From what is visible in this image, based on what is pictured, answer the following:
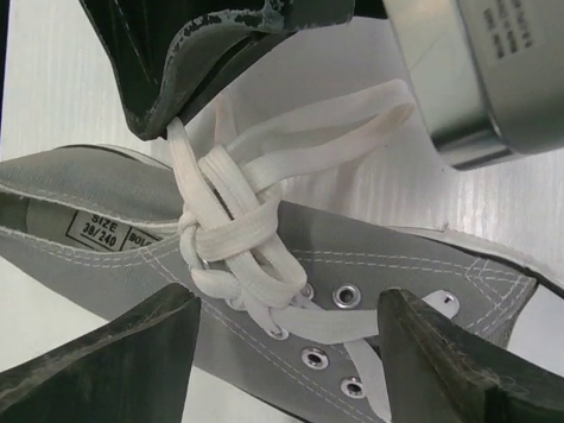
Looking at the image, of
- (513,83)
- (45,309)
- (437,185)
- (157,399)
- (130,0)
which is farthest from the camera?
(45,309)

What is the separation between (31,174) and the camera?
180mm

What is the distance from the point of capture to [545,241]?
199mm

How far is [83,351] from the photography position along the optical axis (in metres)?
0.095

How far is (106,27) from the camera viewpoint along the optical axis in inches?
6.55

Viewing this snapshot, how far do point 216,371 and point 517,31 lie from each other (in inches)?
6.12

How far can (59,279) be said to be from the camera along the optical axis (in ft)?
0.614

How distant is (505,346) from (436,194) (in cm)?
7.0

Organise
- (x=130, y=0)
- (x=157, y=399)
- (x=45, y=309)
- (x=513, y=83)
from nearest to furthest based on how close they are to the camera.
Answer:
(x=513, y=83) < (x=157, y=399) < (x=130, y=0) < (x=45, y=309)

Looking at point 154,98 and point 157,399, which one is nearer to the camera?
point 157,399

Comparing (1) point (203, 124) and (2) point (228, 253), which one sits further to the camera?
(1) point (203, 124)

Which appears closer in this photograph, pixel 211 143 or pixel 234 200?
pixel 234 200

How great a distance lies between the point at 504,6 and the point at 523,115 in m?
0.014

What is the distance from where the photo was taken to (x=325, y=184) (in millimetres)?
217

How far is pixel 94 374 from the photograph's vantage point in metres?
0.085

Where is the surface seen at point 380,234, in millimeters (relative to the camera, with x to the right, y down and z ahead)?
(34, 8, 178)

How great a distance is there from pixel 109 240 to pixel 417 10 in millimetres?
140

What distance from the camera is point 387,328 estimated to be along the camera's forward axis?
0.129m

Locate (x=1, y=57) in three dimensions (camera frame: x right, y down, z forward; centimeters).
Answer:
(-13.5, -7.4, 25.3)

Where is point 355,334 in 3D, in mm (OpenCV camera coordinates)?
(23, 38, 155)

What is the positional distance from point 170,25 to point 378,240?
0.310ft

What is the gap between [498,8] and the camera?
2.49 inches

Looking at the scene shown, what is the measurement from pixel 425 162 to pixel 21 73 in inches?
7.60
